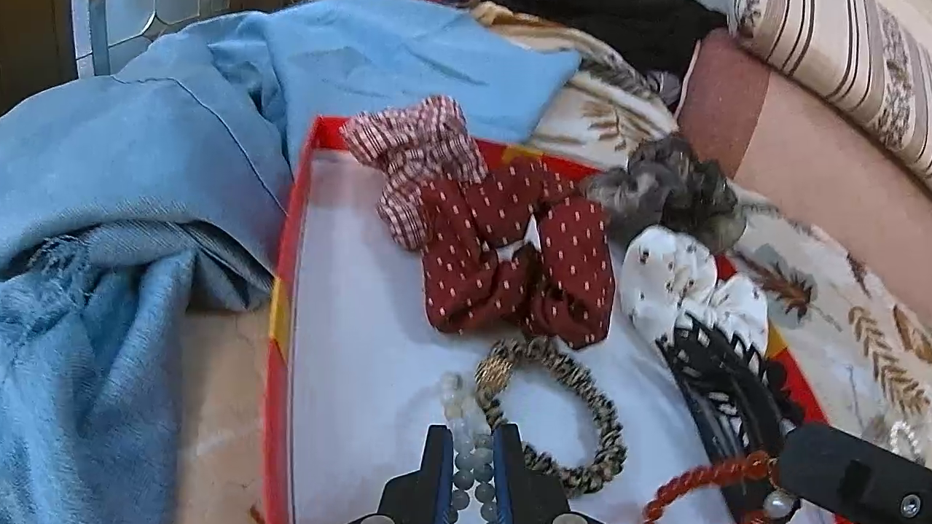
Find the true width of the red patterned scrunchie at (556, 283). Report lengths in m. 0.073 meters, roughly.
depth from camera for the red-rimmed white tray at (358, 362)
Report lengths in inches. The camera is 6.3 inches from the red-rimmed white tray at (358, 362).
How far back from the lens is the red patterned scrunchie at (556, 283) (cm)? The red patterned scrunchie at (556, 283) sits about 16.4 centimeters away.
